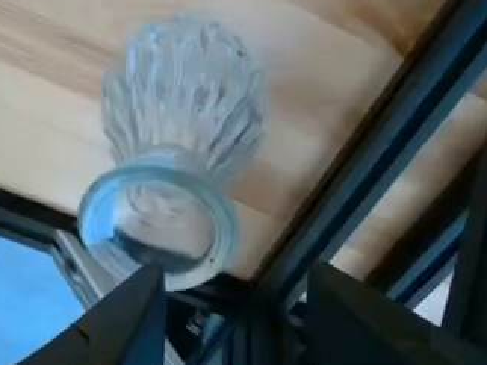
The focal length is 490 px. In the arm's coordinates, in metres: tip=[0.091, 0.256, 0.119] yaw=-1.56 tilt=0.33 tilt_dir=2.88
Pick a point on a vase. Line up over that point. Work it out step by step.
Vase: at (183, 103)
Spot straight below the gripper: (249, 64)
Error right in the image: about -0.024 m
Error up in the image: about -0.008 m
Image right, in the arm's axes = (cos(yaw), sin(yaw)) = (cos(-1.56), sin(-1.56)) = (0.011, -1.000)
Image up, in the arm's axes = (-sin(yaw), cos(yaw)) = (1.000, 0.011)
Move = error right * image right + error up * image up = -0.024 * (0.011, -1.000) + (-0.008) * (1.000, 0.011) = (-0.008, 0.024) m
Target = tip + move = (0.091, 0.256) + (-0.008, 0.024) = (0.083, 0.280) m
Length of the move = sqrt((-0.008)^2 + 0.024^2) = 0.025 m
Lined up already (within 0.02 m)? 0.025 >= 0.02, so no
